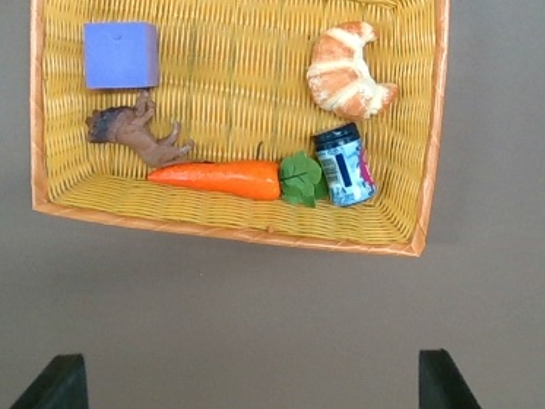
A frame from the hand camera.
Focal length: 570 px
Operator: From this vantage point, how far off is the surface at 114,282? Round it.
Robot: Depth: 65cm.
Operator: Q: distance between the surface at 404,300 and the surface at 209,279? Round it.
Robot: approx 22cm
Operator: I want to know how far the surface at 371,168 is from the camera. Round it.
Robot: Estimated at 60cm.
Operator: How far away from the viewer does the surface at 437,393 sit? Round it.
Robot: The camera is 13cm from the surface at 437,393.
